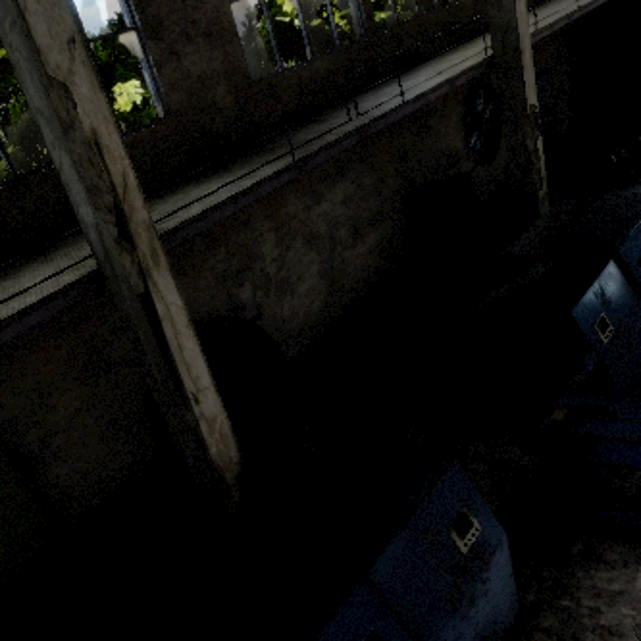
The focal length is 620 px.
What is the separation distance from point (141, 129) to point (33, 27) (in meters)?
4.47

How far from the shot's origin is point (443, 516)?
5.21 m

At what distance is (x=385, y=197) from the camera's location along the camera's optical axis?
559 inches

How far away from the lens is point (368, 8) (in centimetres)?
1340

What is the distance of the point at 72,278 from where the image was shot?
18.6 feet

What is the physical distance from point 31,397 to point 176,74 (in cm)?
538

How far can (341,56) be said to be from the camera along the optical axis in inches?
503

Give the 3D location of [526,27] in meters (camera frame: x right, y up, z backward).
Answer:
(3.35, 4.94, -11.84)

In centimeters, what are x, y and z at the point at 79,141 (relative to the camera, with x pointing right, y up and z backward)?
(-206, 152, -509)

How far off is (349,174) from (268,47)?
14086 millimetres

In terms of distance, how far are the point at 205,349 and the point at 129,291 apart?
3.47m

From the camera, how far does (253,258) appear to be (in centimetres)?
1099

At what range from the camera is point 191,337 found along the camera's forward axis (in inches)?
239

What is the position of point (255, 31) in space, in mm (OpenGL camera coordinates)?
(-2642, 10671, -23861)

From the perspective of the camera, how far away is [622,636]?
18.5ft

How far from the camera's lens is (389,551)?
4.74 meters
